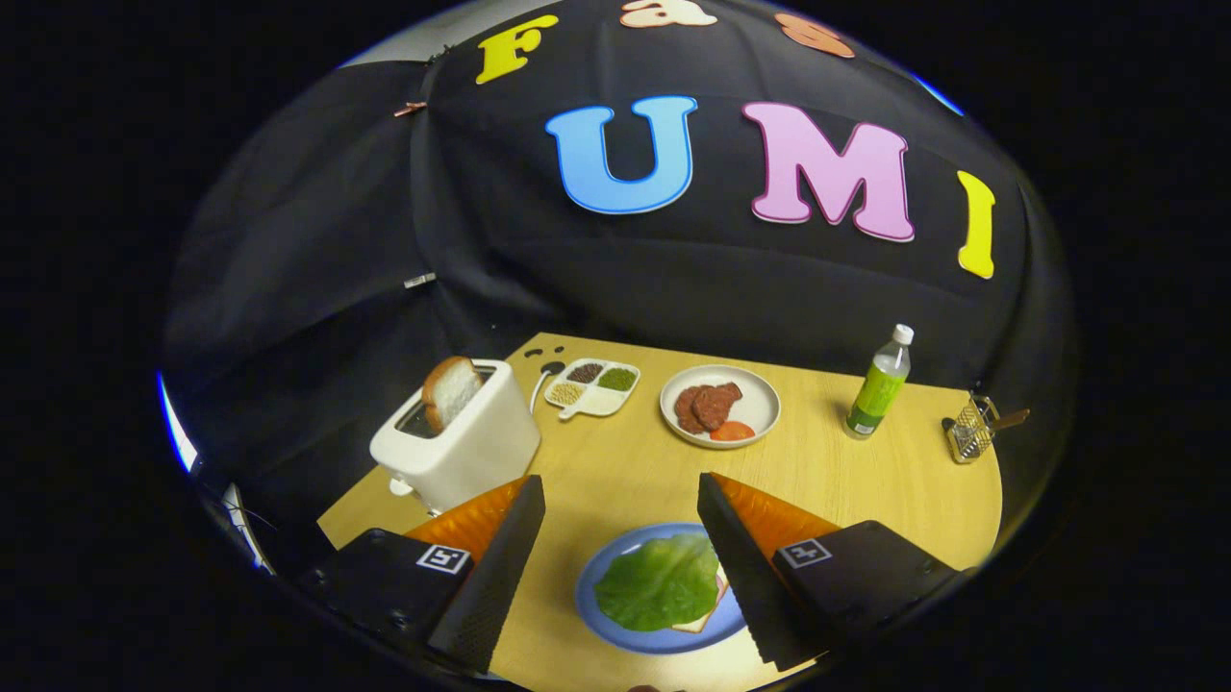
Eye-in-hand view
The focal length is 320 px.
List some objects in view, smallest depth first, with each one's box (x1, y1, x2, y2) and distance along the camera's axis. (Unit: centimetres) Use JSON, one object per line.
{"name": "white bread slice", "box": [421, 357, 483, 433], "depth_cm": 30.8}
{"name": "green plastic bottle", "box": [845, 324, 914, 439], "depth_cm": 32.3}
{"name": "white toaster", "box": [369, 358, 540, 514], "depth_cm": 34.3}
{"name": "tomato slice", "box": [710, 420, 756, 441], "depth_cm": 46.1}
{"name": "brown meat patty", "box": [674, 385, 712, 433], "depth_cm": 48.8}
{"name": "brown meat patty", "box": [692, 383, 742, 431], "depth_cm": 49.3}
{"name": "white round plate", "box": [660, 364, 781, 449], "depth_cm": 50.8}
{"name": "white divided dish", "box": [543, 358, 641, 420], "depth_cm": 55.6}
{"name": "blue letter U", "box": [546, 95, 697, 214], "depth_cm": 57.0}

